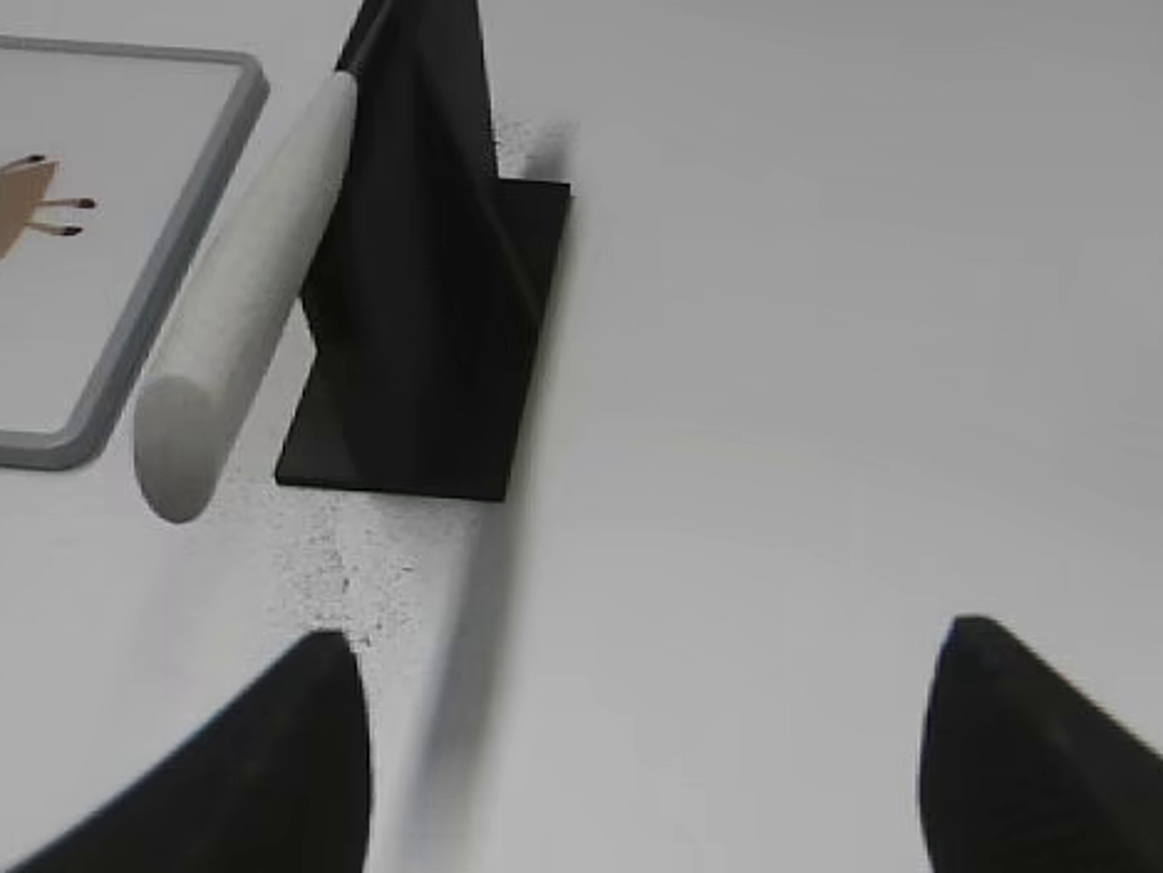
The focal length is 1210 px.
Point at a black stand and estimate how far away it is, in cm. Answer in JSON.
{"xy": [430, 274], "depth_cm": 39.5}
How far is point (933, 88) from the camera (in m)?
0.53
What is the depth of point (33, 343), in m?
0.44
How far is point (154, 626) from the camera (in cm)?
37.9
